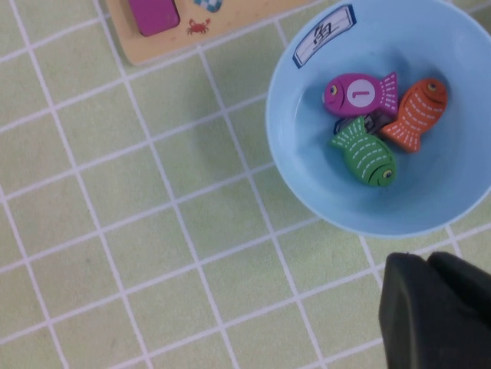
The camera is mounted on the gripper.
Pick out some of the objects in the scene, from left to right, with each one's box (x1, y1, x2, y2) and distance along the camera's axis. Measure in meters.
wooden puzzle board: [106, 0, 311, 65], 0.271 m
magenta block: [128, 0, 180, 37], 0.267 m
light blue bowl: [266, 0, 491, 238], 0.250 m
purple toy fish: [322, 72, 398, 118], 0.254 m
green toy fish: [331, 116, 397, 187], 0.253 m
orange toy fish: [380, 78, 448, 152], 0.252 m

